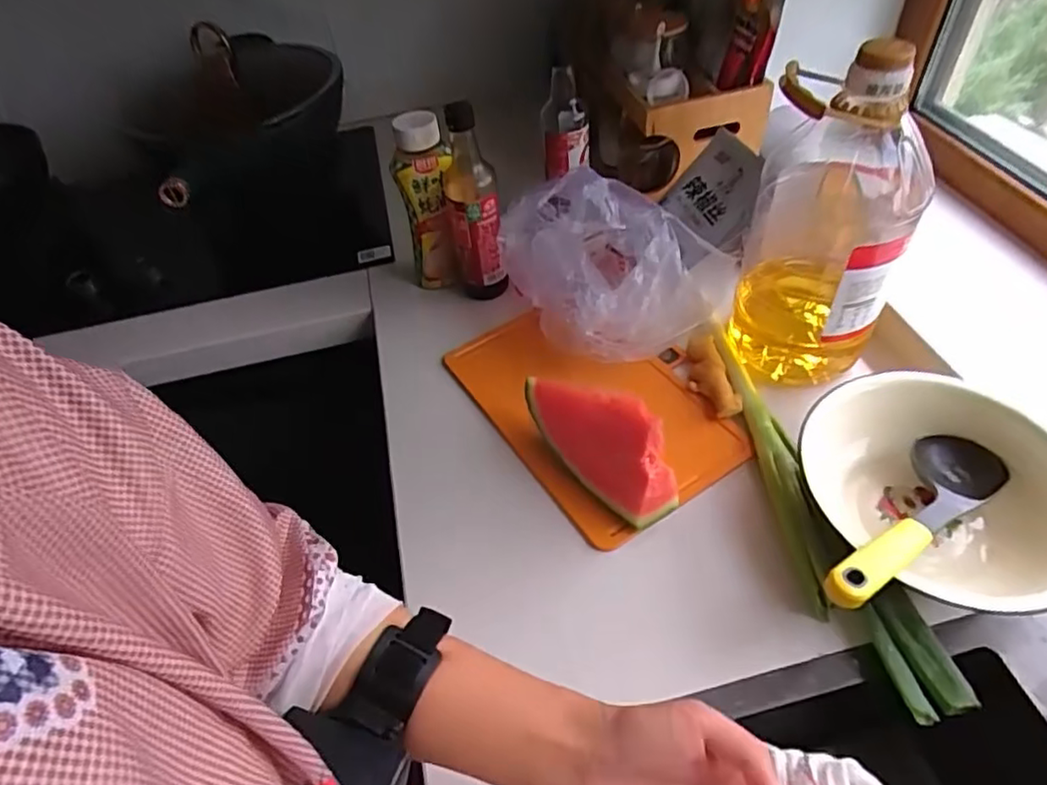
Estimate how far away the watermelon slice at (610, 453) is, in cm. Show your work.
Endpoints: (529, 377), (657, 521)
Physical size: about 18.3 cm
Size in the image = sqrt((657 - 529)^2 + (521 - 377)^2) = 193 px
Focal length: about 630 px
Depth = focal length * physical size / size in the image = 630 * 18.3 / 193 = 59.7 cm
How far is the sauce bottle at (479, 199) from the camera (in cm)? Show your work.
Endpoints: (457, 100), (489, 299)
Physical size: about 23.9 cm
Size in the image = sqrt((489 - 457)^2 + (299 - 100)^2) = 202 px
Depth = focal length * physical size / size in the image = 630 * 23.9 / 202 = 74.5 cm
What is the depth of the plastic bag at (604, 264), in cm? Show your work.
Endpoints: (508, 208), (691, 333)
Physical size: about 25.4 cm
Size in the image = sqrt((691 - 508)^2 + (333 - 208)^2) = 222 px
Depth = focal length * physical size / size in the image = 630 * 25.4 / 222 = 72.1 cm
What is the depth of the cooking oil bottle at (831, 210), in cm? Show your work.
Endpoints: (873, 39), (807, 386)
Physical size: about 34.5 cm
Size in the image = sqrt((873 - 807)^2 + (386 - 39)^2) = 353 px
Depth = focal length * physical size / size in the image = 630 * 34.5 / 353 = 61.6 cm
